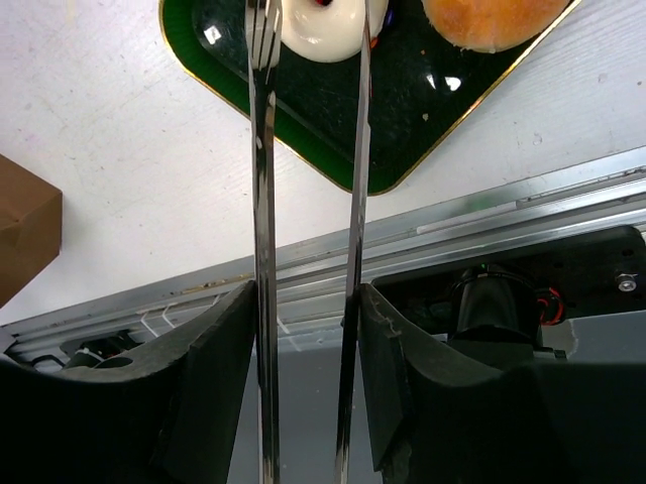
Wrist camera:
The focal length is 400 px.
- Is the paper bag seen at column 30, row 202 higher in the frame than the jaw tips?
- yes
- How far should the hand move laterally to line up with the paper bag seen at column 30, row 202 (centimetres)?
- left 28.5 cm
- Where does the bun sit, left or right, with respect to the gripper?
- right
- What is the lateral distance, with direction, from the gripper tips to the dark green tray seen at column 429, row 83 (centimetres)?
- right 6.8 cm
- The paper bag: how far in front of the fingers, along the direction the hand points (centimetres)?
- 19.7 cm
